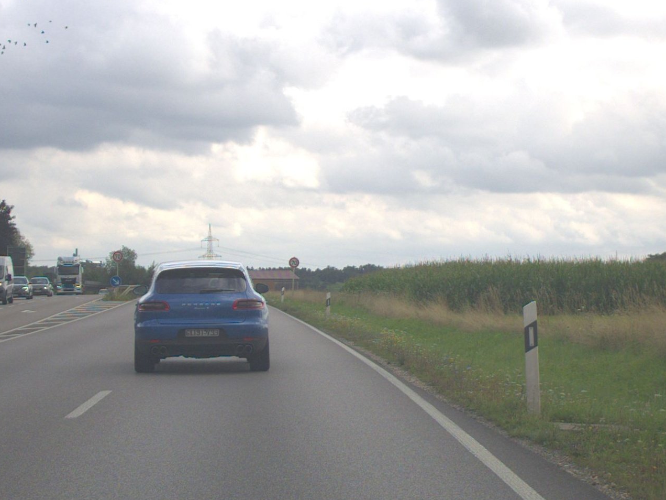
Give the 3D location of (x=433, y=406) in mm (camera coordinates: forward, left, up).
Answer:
(18185, -1022, -1575)

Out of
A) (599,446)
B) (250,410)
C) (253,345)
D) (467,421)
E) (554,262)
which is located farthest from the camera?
(554,262)

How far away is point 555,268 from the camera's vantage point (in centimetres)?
7425

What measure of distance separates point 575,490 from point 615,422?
16.9 feet

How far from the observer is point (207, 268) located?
24.8 meters

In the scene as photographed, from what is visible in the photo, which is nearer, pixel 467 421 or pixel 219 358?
pixel 467 421

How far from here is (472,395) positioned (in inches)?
783

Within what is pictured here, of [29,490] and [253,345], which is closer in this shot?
[29,490]

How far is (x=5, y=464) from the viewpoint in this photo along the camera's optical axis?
521 inches

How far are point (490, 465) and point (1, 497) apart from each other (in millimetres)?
3619

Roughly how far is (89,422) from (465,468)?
204 inches

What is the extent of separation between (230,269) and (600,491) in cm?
1355

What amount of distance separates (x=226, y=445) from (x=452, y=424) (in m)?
2.49

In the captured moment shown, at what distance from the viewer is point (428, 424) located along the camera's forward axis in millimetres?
16177

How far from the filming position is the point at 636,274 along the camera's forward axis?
245ft

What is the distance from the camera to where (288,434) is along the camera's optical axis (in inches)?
602

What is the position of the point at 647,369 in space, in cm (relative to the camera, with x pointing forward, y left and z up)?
(2357, -412, -155)

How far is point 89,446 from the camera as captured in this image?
14.5m

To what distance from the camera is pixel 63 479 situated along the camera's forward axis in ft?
40.2

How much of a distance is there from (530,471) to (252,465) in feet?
6.47

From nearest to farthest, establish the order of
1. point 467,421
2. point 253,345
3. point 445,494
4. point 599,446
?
point 445,494 → point 599,446 → point 467,421 → point 253,345

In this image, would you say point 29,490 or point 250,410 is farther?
point 250,410

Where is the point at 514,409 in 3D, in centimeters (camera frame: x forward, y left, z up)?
(1726, -174, -152)
